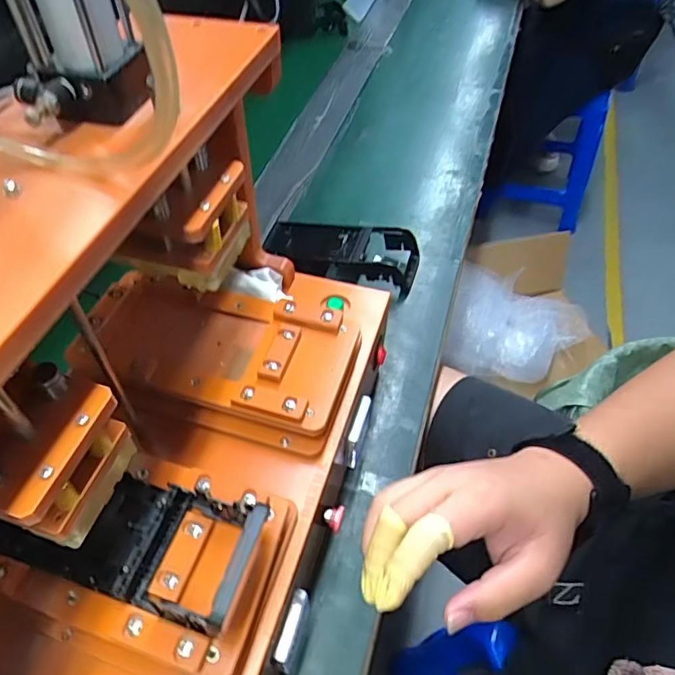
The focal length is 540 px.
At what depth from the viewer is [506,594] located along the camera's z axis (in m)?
0.290

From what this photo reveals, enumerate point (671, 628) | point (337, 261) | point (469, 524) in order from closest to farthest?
point (469, 524) < point (671, 628) < point (337, 261)

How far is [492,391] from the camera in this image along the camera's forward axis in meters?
0.682

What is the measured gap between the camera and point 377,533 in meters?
0.311

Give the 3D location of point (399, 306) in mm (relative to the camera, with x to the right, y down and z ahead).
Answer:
(79, -38, 719)

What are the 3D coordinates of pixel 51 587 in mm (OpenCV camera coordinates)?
(-186, 163, 326)

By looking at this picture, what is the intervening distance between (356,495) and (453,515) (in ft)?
0.840

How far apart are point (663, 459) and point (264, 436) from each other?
0.294 m

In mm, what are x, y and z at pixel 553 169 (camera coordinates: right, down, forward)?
(919, -713, 2452)

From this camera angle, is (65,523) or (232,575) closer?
(65,523)

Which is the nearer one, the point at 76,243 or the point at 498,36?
the point at 76,243

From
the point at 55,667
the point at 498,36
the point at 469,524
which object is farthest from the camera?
the point at 498,36

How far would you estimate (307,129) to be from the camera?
1039 mm

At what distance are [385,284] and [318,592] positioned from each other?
15.86 inches

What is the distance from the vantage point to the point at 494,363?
120.7cm

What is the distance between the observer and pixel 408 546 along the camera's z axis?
0.288 meters

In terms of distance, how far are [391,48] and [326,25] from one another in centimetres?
17.2

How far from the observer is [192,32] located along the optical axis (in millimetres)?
398

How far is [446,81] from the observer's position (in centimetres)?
116.8

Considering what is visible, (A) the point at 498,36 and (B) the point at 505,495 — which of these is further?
(A) the point at 498,36

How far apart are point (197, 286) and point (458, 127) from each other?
840mm

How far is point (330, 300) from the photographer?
0.540 meters

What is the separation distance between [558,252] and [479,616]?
1.300m
